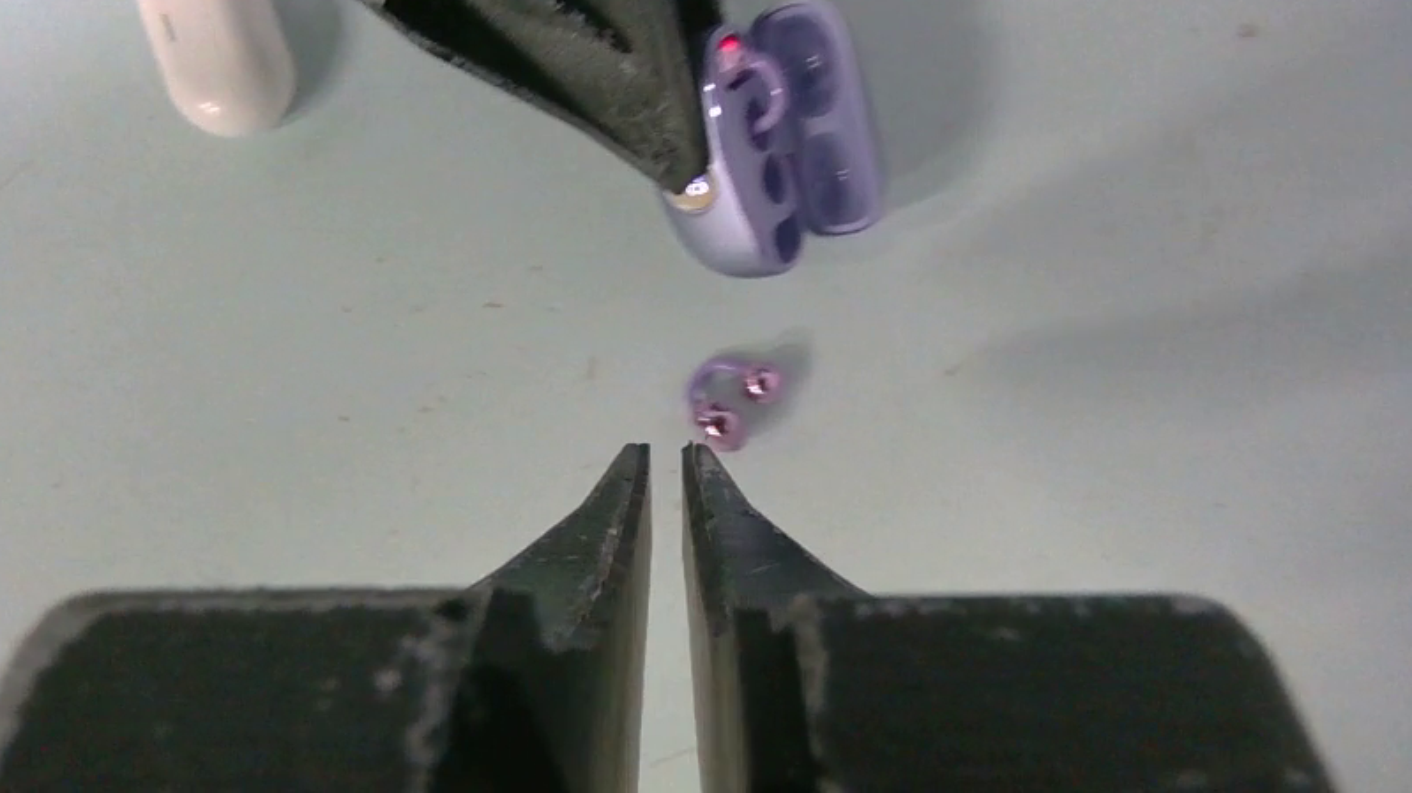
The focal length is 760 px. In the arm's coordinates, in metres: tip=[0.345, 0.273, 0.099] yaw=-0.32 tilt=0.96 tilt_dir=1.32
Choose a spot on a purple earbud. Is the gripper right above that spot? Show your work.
Purple earbud: at (716, 421)
Where the gripper would land: (696, 448)
Gap right in the picture ≈ 0.006 m
Gap up in the picture ≈ 0.008 m
Picture right, in the arm's axes = (cos(yaw), sin(yaw)) = (cos(-0.32), sin(-0.32)) = (0.949, -0.315)
Picture up, in the arm's axes = (-sin(yaw), cos(yaw)) = (0.315, 0.949)
Move = gap right · picture right + gap up · picture up = 0.006 · (0.949, -0.315) + 0.008 · (0.315, 0.949) = (0.008, 0.006) m
Goal = tip + move = (0.345, 0.273) + (0.008, 0.006) = (0.353, 0.279) m
Length of the move = √(0.008² + 0.006²) = 0.010 m
Lined up (within 0.02 m)? 0.010 < 0.02, so yes
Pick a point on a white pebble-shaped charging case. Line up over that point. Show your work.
White pebble-shaped charging case: at (218, 41)
Where the gripper would land: (696, 448)
Gap right in the picture ≈ -0.146 m
Gap up in the picture ≈ 0.125 m
Picture right, in the arm's axes = (cos(yaw), sin(yaw)) = (cos(-0.32), sin(-0.32)) = (0.949, -0.315)
Picture up, in the arm's axes = (-sin(yaw), cos(yaw)) = (0.315, 0.949)
Move = gap right · picture right + gap up · picture up = -0.146 · (0.949, -0.315) + 0.125 · (0.315, 0.949) = (-0.099, 0.165) m
Goal = tip + move = (0.345, 0.273) + (-0.099, 0.165) = (0.246, 0.438) m
Length of the move = √((-0.099)² + 0.165²) = 0.192 m
Already lined up (within 0.02 m)? 0.192 ≥ 0.02, so no
